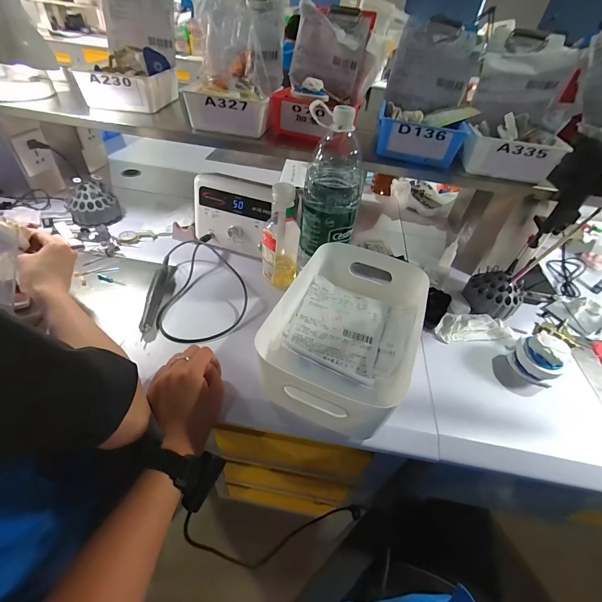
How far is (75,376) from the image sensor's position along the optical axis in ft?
1.197

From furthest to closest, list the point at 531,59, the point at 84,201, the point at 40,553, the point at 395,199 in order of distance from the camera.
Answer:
the point at 395,199 > the point at 84,201 > the point at 531,59 > the point at 40,553

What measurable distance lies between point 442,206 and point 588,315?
1.495ft

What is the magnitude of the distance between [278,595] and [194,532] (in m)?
0.301

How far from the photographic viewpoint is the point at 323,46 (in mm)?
607

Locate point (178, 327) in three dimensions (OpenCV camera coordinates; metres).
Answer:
(-0.215, 0.047, 0.539)

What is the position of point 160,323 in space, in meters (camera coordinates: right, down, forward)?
(-0.246, 0.040, 0.537)

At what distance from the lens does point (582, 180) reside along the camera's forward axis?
0.532 m

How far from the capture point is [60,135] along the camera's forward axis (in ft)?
2.600

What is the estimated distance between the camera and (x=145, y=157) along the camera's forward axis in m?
0.985

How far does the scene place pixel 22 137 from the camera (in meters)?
0.703

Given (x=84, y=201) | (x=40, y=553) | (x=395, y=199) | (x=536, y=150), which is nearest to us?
(x=40, y=553)

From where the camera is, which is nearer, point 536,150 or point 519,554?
point 536,150

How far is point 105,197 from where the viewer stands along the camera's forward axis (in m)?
0.711

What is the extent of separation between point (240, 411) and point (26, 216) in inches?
27.79

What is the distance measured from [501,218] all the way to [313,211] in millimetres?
443

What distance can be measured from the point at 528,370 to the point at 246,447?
494 mm

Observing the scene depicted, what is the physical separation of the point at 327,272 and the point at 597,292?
65.1cm

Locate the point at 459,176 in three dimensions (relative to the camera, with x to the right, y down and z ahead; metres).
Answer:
(0.292, -0.229, 0.565)

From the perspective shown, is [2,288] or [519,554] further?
[519,554]

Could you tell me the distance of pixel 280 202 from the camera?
54.0 cm

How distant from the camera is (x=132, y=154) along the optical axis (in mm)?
985

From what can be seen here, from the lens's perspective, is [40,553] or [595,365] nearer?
[40,553]
